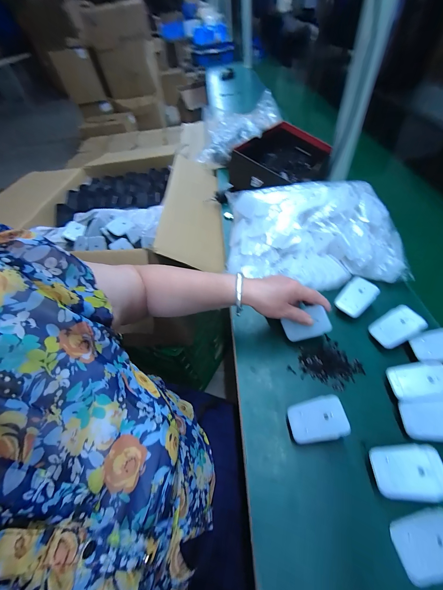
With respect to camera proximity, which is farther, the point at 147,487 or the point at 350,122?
the point at 350,122

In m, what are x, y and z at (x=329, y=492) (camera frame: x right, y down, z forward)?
(0.133, 0.240, 0.263)

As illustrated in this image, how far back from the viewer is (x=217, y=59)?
2.054 m

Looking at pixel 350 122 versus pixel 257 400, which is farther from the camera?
pixel 350 122

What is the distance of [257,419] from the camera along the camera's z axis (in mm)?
319

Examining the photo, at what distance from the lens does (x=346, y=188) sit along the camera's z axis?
0.468m

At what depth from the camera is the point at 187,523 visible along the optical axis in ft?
0.898

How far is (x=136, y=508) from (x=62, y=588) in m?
0.059

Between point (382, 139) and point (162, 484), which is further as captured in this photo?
point (382, 139)

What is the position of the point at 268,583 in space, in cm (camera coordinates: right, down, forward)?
(5.0, 30.1, 22.5)

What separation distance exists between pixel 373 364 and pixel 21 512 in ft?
1.373

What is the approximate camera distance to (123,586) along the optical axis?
172 millimetres

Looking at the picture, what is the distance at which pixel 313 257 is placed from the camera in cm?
47.4

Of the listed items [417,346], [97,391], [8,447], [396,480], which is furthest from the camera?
[417,346]

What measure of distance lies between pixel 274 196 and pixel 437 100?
1.288m

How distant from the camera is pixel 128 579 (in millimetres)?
178

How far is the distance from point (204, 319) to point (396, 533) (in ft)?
2.288

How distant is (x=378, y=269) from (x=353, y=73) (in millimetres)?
453

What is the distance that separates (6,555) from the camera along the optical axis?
0.443ft

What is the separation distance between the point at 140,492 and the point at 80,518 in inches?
2.14

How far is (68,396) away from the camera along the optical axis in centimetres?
19.3

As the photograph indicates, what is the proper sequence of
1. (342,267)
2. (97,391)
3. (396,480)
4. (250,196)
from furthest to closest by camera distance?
(250,196) > (342,267) > (396,480) > (97,391)

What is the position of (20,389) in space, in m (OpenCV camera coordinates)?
(-0.141, 0.068, 0.170)
